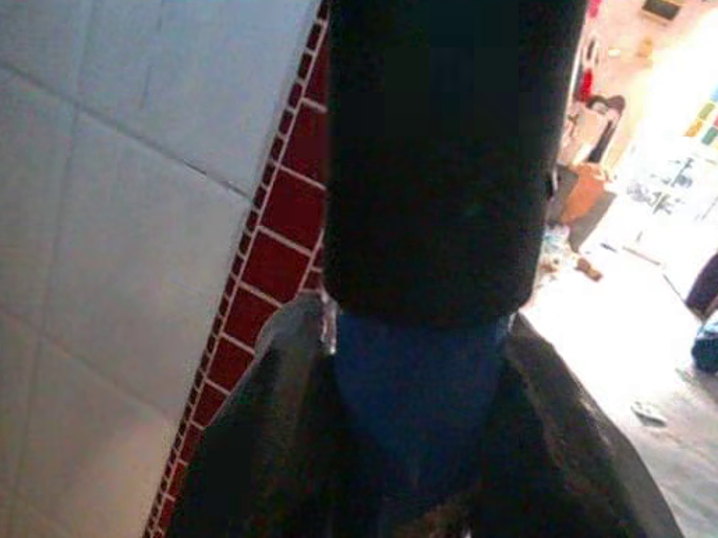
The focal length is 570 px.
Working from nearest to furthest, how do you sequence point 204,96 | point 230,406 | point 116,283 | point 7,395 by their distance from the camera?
point 230,406 → point 204,96 → point 116,283 → point 7,395

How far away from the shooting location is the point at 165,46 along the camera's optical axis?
1.203ft

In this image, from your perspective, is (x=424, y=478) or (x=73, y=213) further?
(x=73, y=213)

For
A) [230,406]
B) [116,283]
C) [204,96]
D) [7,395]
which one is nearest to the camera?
[230,406]

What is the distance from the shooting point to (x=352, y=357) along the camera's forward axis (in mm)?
66

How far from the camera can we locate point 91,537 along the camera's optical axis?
0.578m

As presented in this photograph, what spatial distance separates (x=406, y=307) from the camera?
6.0cm

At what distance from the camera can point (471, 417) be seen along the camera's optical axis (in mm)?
67

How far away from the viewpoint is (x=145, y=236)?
0.423 meters

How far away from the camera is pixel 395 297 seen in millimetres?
60

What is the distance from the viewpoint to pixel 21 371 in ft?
1.735

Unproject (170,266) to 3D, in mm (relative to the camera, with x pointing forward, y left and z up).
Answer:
(423, 142, 1)

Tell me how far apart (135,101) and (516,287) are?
1.265 ft

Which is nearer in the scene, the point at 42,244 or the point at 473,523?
the point at 473,523

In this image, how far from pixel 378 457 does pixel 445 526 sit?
0.051 ft

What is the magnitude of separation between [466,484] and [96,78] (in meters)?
0.410

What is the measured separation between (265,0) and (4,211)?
298mm

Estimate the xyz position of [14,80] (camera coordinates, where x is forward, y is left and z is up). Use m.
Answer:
(0.421, 0.258, 0.141)

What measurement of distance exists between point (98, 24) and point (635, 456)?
42.0cm

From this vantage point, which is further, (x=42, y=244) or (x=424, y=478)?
(x=42, y=244)

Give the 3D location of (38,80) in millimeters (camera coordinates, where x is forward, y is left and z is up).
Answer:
(413, 236, 139)

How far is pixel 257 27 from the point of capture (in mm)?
340
